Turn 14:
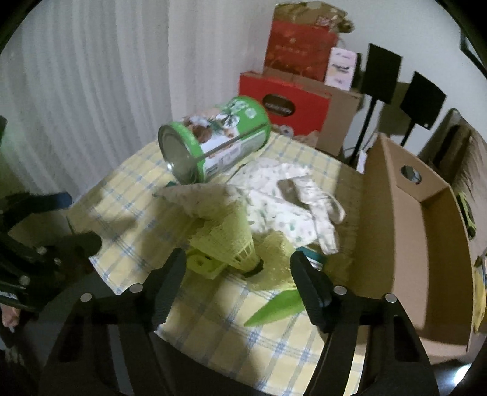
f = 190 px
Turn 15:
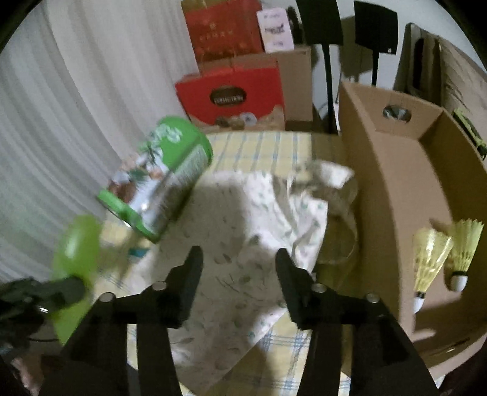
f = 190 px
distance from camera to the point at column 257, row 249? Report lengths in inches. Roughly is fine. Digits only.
7

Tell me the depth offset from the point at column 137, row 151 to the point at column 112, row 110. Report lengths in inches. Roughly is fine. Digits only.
4

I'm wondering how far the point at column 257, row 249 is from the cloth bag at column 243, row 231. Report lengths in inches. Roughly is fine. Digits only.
1

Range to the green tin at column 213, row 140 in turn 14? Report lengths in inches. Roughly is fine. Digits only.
8

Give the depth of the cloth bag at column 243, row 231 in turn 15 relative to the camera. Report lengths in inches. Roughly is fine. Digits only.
8

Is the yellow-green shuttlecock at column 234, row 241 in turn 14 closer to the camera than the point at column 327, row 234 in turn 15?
Yes.

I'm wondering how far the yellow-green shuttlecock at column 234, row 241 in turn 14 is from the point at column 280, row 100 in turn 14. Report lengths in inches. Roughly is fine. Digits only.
21

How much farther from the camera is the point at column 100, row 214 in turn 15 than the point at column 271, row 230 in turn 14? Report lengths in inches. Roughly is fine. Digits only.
10

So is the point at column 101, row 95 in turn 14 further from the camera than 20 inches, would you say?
No.

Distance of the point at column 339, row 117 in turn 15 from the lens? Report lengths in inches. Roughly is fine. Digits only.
11

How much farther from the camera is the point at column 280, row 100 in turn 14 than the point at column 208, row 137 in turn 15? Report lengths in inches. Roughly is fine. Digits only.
7

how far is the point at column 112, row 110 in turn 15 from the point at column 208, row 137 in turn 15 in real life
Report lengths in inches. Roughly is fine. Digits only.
9

